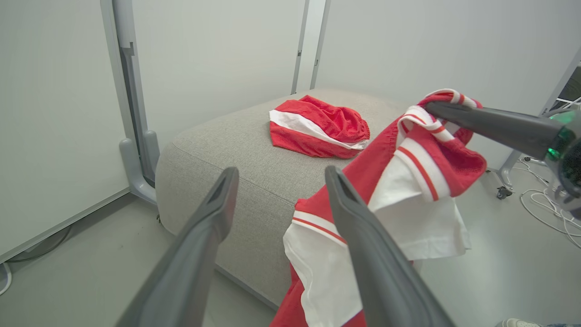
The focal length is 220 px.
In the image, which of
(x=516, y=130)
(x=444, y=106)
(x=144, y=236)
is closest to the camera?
(x=516, y=130)

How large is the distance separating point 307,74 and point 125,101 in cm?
111.4

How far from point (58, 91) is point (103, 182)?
27.1cm

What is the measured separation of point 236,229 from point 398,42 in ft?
3.98

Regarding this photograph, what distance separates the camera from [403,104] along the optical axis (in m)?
1.00

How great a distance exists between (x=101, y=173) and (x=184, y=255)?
749mm

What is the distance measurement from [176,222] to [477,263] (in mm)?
936

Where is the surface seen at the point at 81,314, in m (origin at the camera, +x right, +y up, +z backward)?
(-0.457, -0.347, -0.446)

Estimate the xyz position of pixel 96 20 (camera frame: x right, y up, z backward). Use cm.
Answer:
(-45.3, 31.7, -48.6)

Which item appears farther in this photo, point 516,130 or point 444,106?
point 444,106

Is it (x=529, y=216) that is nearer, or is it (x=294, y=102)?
(x=294, y=102)

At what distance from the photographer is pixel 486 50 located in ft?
3.12

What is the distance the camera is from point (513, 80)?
940 millimetres

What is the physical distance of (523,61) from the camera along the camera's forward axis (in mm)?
895

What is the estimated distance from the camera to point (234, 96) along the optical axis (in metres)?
1.03

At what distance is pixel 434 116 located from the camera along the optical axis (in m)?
0.17

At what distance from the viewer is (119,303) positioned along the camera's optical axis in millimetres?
481

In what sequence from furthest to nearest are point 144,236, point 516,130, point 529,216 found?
point 529,216
point 144,236
point 516,130

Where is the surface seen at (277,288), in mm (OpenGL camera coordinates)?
(-24, -239, -396)

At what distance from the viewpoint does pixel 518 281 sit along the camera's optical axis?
26.42 inches

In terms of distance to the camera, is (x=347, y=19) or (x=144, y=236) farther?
(x=347, y=19)

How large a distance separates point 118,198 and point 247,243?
0.64 metres

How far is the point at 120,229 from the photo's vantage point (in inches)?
25.61
